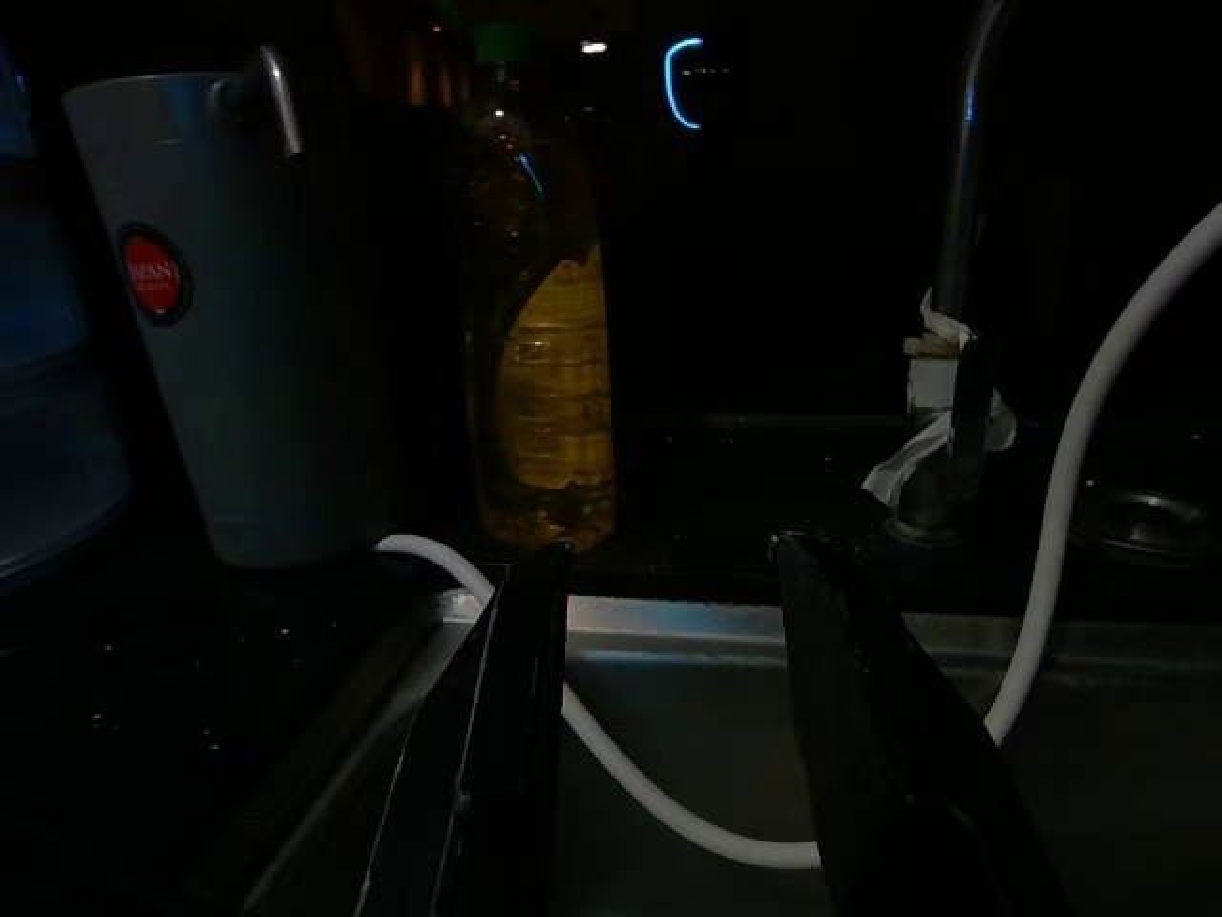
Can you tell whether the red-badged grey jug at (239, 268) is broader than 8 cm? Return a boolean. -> True
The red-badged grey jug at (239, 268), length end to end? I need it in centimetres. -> Around 24.2 cm, longest side.
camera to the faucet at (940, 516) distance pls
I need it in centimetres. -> 40.4 cm or so.
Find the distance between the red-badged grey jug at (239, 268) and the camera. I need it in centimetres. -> 36.5 cm from the camera.
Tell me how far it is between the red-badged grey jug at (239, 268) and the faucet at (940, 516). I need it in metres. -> Looks like 0.370 m.
